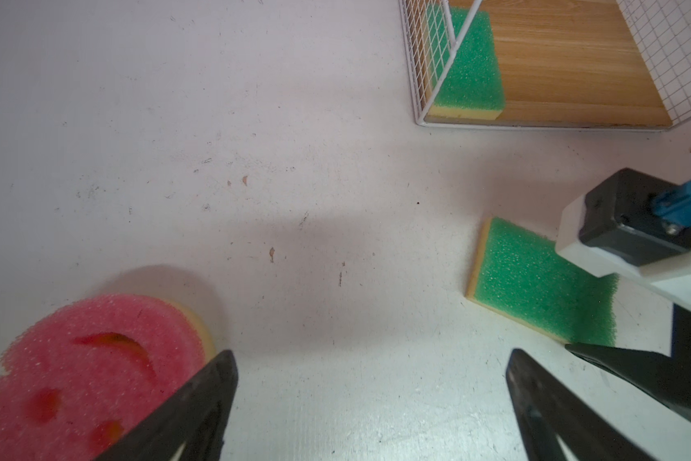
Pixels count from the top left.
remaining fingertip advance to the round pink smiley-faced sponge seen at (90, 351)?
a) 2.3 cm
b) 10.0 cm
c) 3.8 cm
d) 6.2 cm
c
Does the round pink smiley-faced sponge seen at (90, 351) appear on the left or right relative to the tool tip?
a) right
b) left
b
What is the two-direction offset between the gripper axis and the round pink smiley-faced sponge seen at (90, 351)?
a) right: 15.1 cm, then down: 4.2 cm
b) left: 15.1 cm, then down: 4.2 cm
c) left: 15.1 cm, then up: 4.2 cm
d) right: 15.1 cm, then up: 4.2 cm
b
